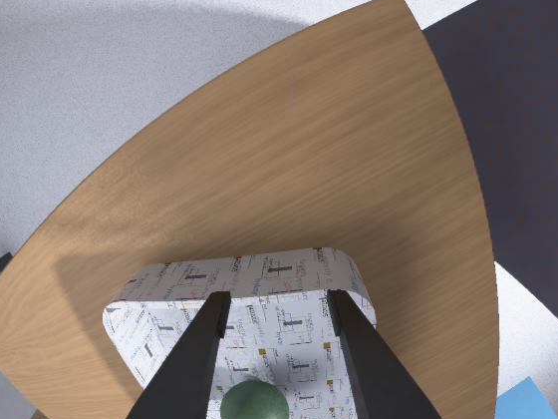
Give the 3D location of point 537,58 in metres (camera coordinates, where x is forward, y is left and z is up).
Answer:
(0.249, -0.382, 0.224)

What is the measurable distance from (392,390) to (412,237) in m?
0.123

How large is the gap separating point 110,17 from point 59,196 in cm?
77.5

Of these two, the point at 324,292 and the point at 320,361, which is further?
the point at 320,361

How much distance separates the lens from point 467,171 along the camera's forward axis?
5.99 inches

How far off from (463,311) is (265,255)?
0.562 feet

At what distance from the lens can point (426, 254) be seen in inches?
6.77

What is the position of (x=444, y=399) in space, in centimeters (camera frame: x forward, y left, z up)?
(23.3, -18.9, -21.9)

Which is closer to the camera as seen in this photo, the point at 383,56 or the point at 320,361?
the point at 383,56

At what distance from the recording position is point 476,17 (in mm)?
324

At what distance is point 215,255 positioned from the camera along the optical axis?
177 mm

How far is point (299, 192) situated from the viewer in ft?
0.529

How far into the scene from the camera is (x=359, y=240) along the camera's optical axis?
0.170m

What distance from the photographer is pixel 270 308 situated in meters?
0.185

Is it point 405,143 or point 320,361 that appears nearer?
point 405,143

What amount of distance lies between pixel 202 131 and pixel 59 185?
1234 millimetres

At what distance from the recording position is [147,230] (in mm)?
173
